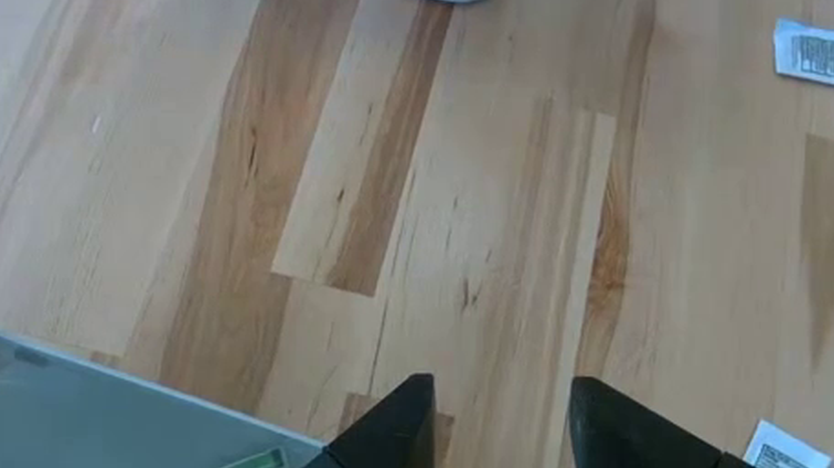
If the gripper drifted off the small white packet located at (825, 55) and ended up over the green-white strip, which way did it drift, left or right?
left

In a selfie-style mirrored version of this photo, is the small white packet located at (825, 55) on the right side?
no

